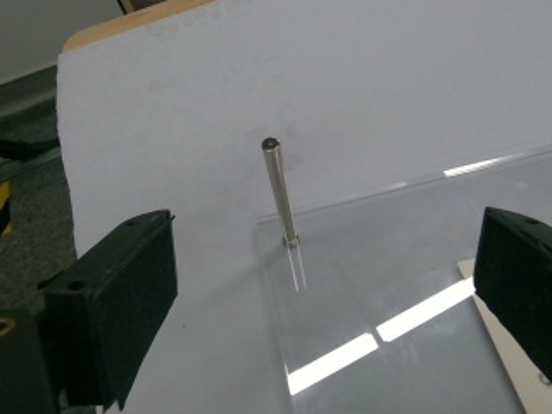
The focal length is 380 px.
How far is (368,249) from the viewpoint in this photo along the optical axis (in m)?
0.174

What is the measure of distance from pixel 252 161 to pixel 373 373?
123 mm

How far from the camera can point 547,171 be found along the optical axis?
0.598ft

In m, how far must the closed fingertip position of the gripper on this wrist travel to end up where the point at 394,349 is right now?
0.070

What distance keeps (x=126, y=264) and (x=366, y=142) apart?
0.532ft

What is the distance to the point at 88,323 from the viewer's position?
0.063 metres

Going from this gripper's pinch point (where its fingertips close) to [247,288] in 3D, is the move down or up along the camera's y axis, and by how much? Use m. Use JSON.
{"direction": "down", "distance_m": 0.030}

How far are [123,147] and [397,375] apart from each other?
0.635 ft

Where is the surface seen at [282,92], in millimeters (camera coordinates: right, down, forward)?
(4, -73, 237)

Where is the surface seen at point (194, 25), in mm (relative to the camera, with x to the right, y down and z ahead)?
(-63, -140, 290)

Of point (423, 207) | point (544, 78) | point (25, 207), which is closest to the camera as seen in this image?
point (423, 207)

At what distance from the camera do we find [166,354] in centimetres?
16.1

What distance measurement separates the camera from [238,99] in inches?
9.41

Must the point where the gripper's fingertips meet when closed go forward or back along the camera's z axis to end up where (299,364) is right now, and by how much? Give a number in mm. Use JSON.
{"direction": "forward", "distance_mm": 38}

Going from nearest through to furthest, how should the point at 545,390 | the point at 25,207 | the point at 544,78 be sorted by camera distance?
the point at 545,390, the point at 544,78, the point at 25,207

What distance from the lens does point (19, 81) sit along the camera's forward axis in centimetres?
123.7

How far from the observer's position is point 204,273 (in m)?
0.178

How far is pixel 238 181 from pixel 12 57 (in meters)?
1.330

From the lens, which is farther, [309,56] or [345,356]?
[309,56]

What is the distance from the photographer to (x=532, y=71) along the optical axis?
0.719ft

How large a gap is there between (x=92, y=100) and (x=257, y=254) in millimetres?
169

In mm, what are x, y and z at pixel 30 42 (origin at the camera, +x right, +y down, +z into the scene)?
(-753, -505, 1160)

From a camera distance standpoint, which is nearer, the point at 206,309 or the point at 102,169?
the point at 206,309

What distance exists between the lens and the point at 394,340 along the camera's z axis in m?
0.151

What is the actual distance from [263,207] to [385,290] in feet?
0.238

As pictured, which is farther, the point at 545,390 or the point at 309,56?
the point at 309,56

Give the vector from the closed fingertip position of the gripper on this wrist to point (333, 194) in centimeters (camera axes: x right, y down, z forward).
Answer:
(1.7, -1.4, 7.9)
